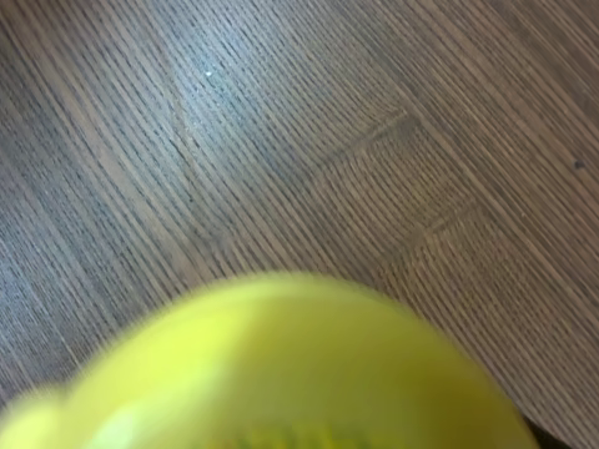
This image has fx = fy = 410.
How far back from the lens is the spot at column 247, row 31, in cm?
Looks like 14.1cm.

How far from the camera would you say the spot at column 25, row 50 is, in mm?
The spot at column 25, row 50 sits about 138mm away.

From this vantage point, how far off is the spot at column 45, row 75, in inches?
About 5.4in.

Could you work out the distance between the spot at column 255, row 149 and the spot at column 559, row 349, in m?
About 0.117m, straight-line.

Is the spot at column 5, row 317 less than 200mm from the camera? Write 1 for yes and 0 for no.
1

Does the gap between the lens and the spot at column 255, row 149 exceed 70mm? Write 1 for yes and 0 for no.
1

